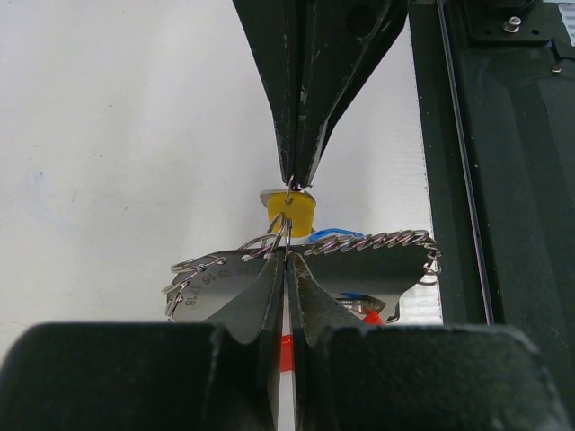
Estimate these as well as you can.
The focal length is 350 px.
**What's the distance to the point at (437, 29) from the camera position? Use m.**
0.326 meters

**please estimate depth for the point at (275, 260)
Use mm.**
136 millimeters

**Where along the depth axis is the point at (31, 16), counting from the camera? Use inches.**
13.3 inches

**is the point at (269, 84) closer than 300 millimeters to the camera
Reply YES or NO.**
YES

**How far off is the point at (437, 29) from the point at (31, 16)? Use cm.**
38.8 centimeters

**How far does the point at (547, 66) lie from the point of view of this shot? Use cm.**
29.5 centimeters

